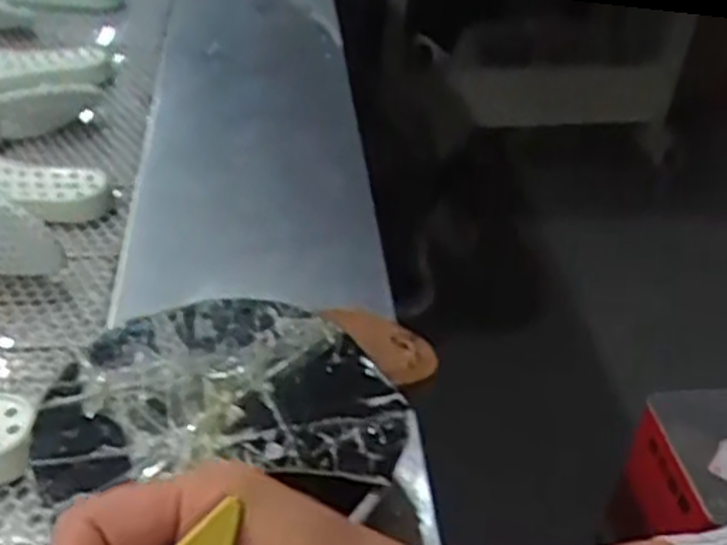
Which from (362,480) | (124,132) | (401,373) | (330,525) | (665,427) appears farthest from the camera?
(665,427)

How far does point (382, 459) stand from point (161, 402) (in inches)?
6.01

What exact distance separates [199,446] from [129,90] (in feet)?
2.327

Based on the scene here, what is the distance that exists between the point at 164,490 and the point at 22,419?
433 millimetres

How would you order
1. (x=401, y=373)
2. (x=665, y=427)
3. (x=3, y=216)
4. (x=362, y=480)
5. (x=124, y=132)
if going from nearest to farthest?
1. (x=362, y=480)
2. (x=401, y=373)
3. (x=3, y=216)
4. (x=124, y=132)
5. (x=665, y=427)

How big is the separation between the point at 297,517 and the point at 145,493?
0.147 feet

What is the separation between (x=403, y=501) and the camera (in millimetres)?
578

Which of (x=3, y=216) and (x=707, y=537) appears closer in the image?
(x=707, y=537)

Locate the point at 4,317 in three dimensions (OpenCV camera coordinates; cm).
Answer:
(-32.3, 4.0, 76.2)

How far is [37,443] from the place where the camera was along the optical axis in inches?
21.23

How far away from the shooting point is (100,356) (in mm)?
602

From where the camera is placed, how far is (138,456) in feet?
1.719

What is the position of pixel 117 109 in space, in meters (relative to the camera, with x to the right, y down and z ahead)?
(-0.311, -0.205, 1.071)

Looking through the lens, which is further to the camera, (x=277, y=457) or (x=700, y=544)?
(x=277, y=457)

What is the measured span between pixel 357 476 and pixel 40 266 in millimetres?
424

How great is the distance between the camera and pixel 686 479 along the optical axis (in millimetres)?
1114

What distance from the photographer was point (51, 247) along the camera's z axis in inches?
30.76

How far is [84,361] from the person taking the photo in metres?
0.596

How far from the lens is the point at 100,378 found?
0.582 meters

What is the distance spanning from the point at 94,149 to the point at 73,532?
849 millimetres

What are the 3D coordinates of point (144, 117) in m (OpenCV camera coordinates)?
(-0.279, -0.198, 1.082)

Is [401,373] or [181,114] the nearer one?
[401,373]

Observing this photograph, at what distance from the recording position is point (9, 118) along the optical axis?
97.9 cm
